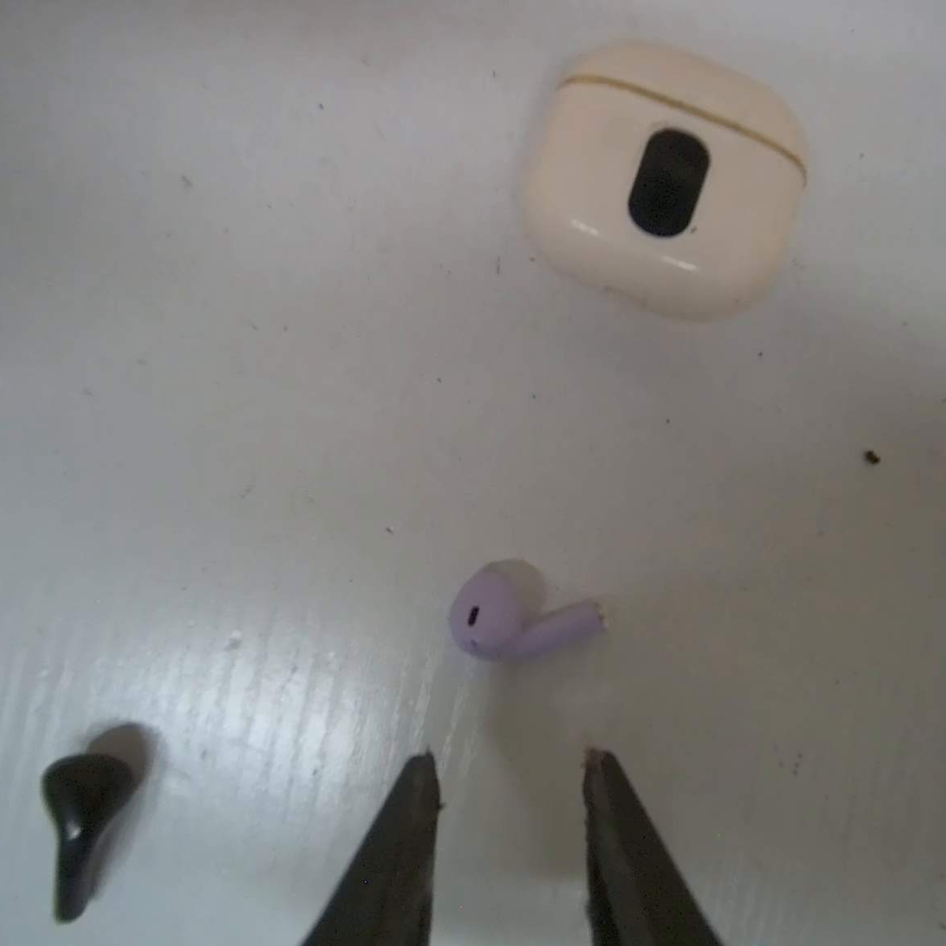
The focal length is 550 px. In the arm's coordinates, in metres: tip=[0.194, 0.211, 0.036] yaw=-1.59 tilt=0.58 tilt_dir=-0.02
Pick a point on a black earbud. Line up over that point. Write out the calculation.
Black earbud: pixel (82, 810)
Where the gripper would land: (505, 742)
Offset right in the picture ≈ -0.081 m
Offset up in the picture ≈ -0.009 m
Picture right, in the arm's axes = (cos(yaw), sin(yaw)) = (cos(-1.59), sin(-1.59)) = (-0.019, -1.000)
Picture up, in the arm's axes = (-sin(yaw), cos(yaw)) = (1.000, -0.019)
Move = offset right × picture right + offset up × picture up = -0.081 × (-0.019, -1.000) + (-0.009) × (1.000, -0.019) = (-0.007, 0.081) m
Target = tip + move = (0.194, 0.211) + (-0.007, 0.081) = (0.187, 0.292) m
Distance to move = √((-0.007)² + 0.081²) = 0.081 m
Lined up to begin with (within 0.02 m)? 0.081 ≥ 0.02, so no
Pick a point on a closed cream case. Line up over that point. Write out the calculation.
Closed cream case: pixel (664, 183)
Where the gripper would land: (505, 742)
Offset right in the picture ≈ 0.029 m
Offset up in the picture ≈ 0.103 m
Picture right, in the arm's axes = (cos(yaw), sin(yaw)) = (cos(-1.59), sin(-1.59)) = (-0.019, -1.000)
Picture up, in the arm's axes = (-sin(yaw), cos(yaw)) = (1.000, -0.019)
Move = offset right × picture right + offset up × picture up = 0.029 × (-0.019, -1.000) + 0.103 × (1.000, -0.019) = (0.102, -0.031) m
Target = tip + move = (0.194, 0.211) + (0.102, -0.031) = (0.296, 0.180) m
Distance to move = √(0.102² + (-0.031)²) = 0.107 m
Lined up to begin with (within 0.02 m)? 0.107 ≥ 0.02, so no
